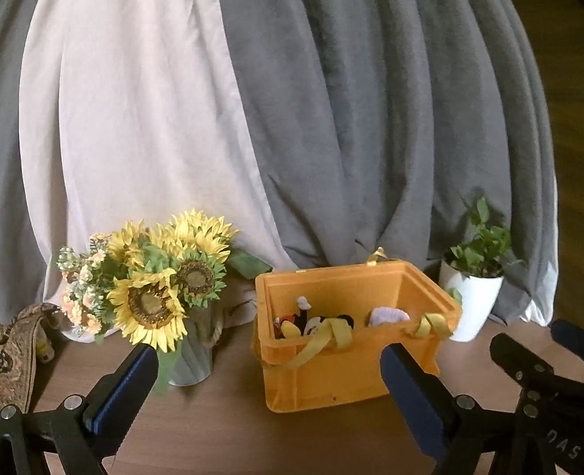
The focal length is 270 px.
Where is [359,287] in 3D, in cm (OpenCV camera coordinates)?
(12.4, 8.9, 47.7)

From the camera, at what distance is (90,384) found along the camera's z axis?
0.341m

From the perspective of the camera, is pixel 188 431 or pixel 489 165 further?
pixel 489 165

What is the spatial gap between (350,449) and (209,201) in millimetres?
436

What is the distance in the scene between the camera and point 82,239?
0.406 meters

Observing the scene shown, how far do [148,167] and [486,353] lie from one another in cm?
71.8

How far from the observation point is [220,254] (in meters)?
0.342

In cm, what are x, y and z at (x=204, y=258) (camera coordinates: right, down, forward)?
(-10.3, 2.4, 31.0)

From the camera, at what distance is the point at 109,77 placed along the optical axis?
323 millimetres

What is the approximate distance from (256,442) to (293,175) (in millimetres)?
424

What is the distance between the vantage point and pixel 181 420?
1.006ft

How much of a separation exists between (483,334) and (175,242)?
0.617 meters

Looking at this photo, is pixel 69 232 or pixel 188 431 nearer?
pixel 188 431

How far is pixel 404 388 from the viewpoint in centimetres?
8.0

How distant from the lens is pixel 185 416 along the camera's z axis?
31.5 cm

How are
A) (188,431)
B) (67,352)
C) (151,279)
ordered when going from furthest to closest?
(67,352), (188,431), (151,279)

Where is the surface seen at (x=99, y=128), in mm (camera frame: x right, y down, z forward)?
(-314, -196, 344)

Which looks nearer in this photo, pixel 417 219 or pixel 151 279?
pixel 151 279

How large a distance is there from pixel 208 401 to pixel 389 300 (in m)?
0.374

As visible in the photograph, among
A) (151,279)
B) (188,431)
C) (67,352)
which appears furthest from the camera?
(67,352)

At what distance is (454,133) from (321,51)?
30.1 cm

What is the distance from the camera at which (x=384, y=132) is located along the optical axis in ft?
1.591

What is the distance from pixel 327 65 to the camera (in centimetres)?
39.7
